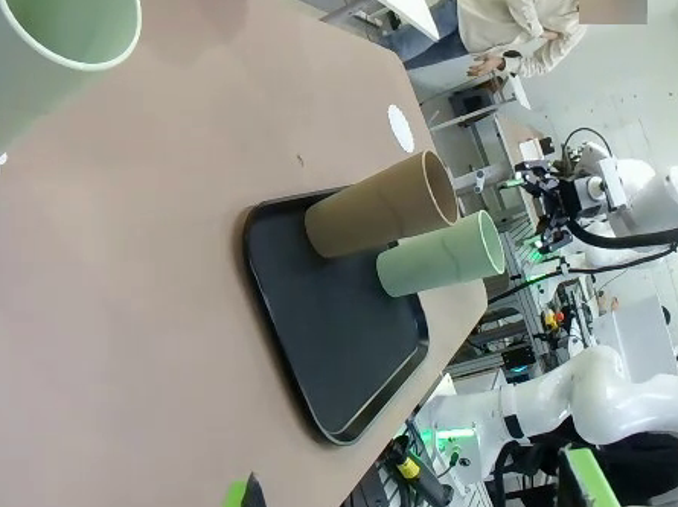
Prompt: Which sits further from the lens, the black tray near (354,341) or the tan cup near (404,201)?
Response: The black tray.

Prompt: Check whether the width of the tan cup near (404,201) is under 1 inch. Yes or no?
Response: No.

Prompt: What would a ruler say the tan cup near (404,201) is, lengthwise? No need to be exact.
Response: Approx. 7 inches.

